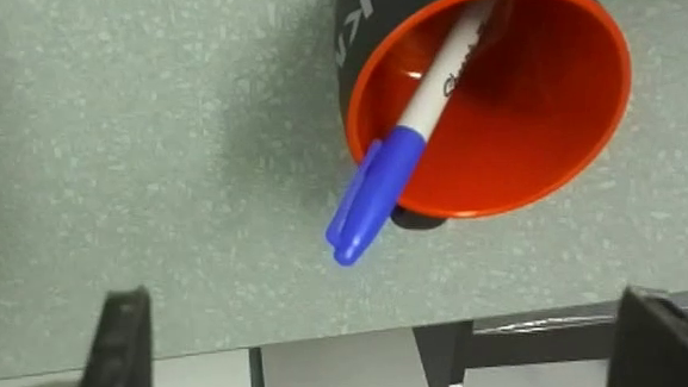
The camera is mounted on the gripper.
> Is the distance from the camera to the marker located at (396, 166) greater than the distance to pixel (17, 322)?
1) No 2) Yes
1) No
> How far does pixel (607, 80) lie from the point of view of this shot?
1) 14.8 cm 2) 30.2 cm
2) 30.2 cm
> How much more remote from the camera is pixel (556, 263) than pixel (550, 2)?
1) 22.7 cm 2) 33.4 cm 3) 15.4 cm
3) 15.4 cm
